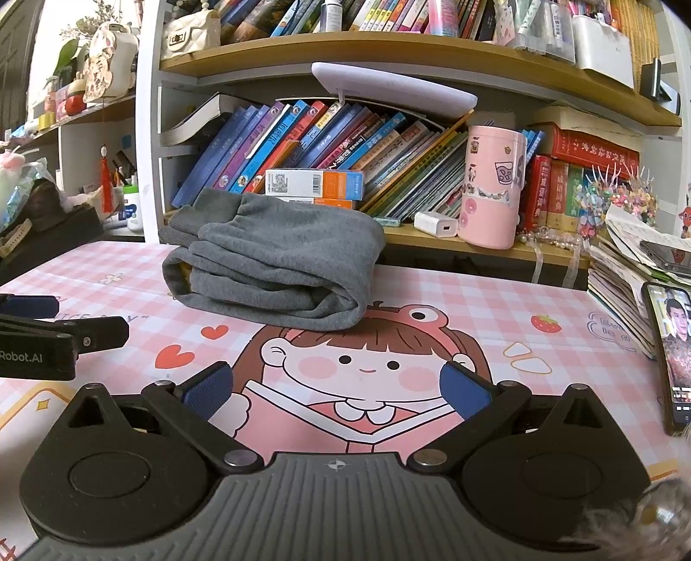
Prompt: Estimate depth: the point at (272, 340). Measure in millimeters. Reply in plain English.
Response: About 258 mm.

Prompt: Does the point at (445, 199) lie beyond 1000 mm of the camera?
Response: nope

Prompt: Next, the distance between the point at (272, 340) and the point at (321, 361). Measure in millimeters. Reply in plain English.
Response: roughly 48 mm

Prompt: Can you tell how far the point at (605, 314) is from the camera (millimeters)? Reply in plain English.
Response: The depth is 301 mm.

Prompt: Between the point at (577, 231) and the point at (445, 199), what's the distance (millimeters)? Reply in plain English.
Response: approx 238 mm

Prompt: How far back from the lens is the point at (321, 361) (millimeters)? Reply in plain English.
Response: Close to 236 mm.

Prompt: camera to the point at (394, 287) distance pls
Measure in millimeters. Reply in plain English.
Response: 362 mm.

